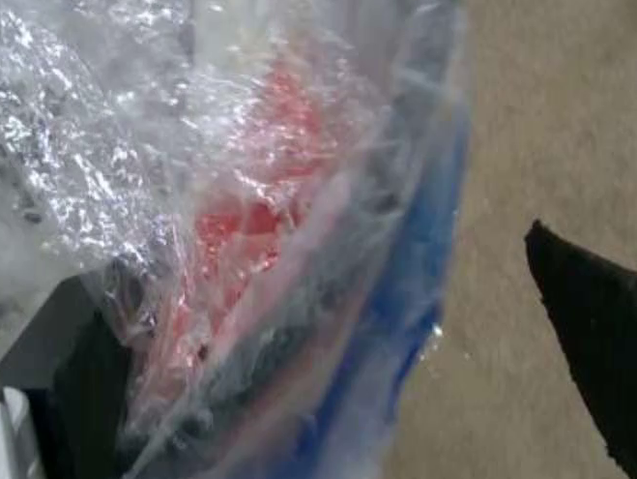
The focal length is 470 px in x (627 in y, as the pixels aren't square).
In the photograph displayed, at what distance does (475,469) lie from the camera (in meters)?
0.434

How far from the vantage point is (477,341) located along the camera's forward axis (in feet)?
1.601

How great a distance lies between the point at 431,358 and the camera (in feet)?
1.589

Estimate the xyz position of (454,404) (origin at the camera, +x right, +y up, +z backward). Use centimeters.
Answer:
(13.4, -12.3, -46.1)

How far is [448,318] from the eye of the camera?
1.637ft

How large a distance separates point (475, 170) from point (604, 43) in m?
0.275

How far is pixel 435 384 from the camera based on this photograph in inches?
18.60

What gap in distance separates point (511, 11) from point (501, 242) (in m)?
0.325

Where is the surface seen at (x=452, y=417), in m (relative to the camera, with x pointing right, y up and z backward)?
(0.131, -0.131, -0.457)

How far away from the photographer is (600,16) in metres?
0.695

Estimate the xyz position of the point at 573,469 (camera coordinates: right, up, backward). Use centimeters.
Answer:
(23.5, -15.9, -42.8)

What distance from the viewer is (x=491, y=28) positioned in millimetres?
693

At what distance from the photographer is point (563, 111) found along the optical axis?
0.612 metres

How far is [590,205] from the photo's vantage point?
0.547 metres
